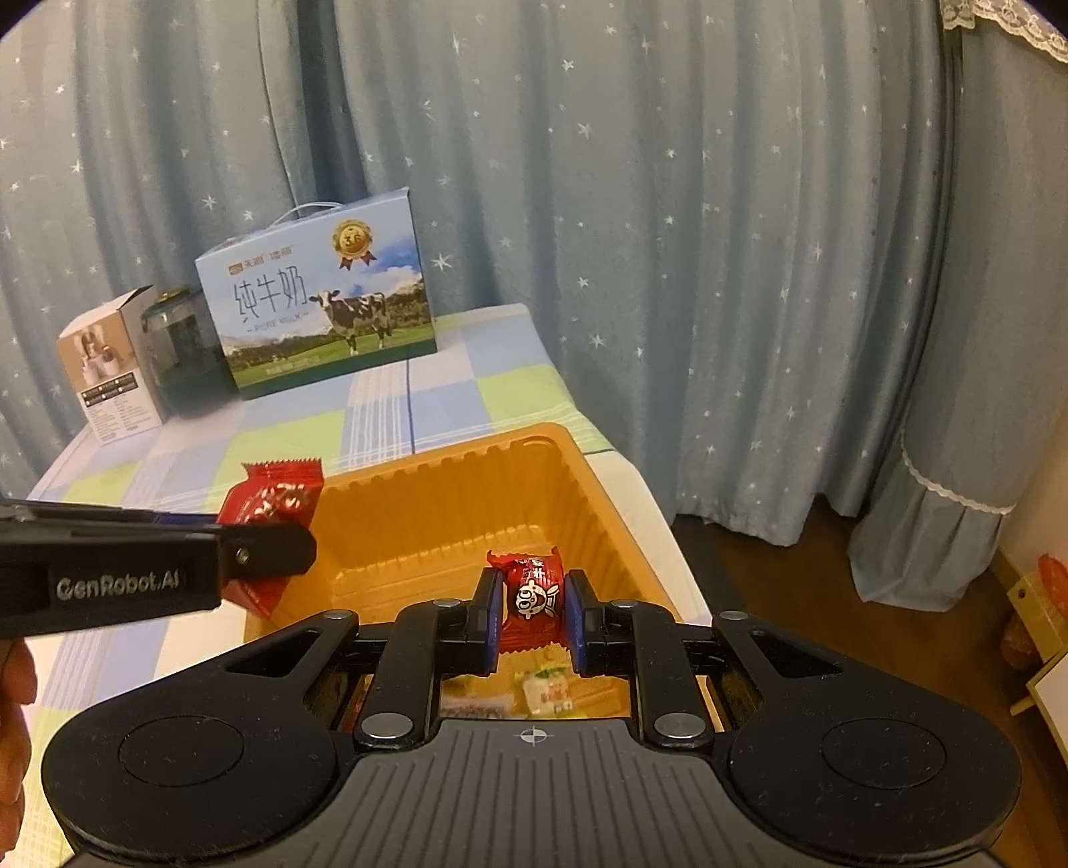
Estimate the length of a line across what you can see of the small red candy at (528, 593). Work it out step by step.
Real size ≈ 2.8 cm
Endpoints: (524, 555), (536, 648)
Size in the image = √((536 − 524)² + (648 − 555)²) = 94 px
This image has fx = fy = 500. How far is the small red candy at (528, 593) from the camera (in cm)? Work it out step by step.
Depth = focal length × real size ÷ size in the image = 500 × 2.8 ÷ 94 = 14.9 cm
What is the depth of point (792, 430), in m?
1.031
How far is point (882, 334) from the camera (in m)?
0.939
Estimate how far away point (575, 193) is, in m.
0.704
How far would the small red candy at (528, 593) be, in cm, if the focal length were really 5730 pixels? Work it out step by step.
Depth = focal length × real size ÷ size in the image = 5730 × 2.8 ÷ 94 = 170.7 cm
